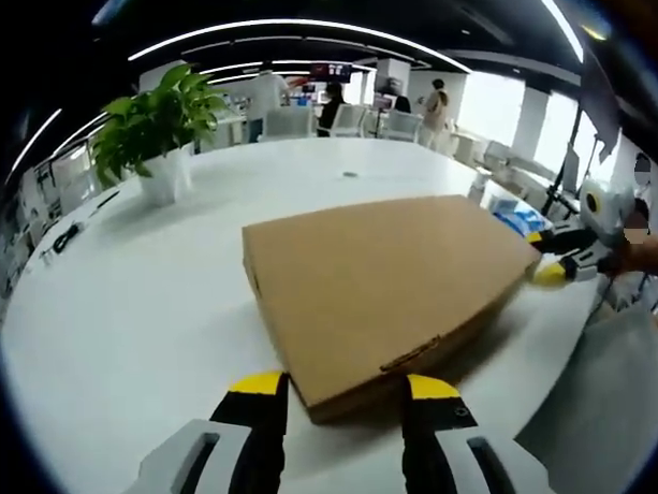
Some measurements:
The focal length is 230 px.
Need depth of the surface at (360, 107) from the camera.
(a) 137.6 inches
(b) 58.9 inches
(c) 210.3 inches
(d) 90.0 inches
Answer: d
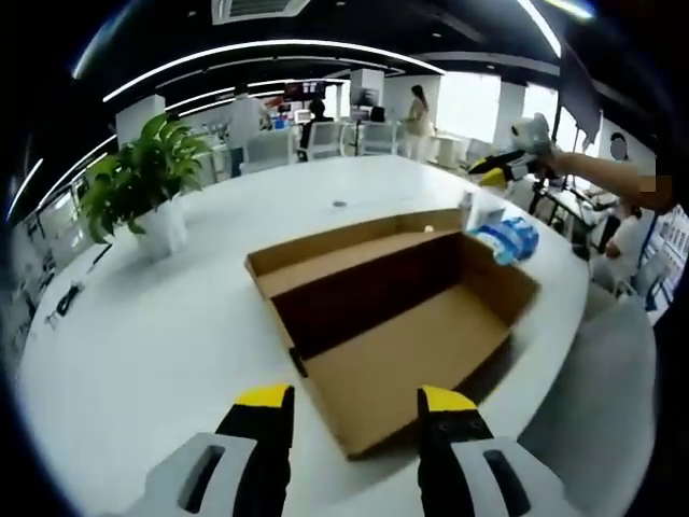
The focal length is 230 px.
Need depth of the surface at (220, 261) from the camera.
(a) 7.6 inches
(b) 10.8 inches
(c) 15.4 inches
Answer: c
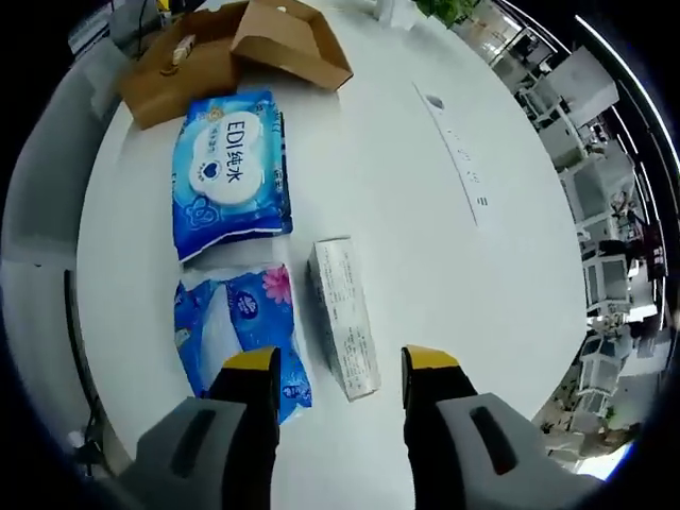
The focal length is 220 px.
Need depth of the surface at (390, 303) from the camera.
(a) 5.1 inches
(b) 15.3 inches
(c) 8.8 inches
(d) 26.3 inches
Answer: c
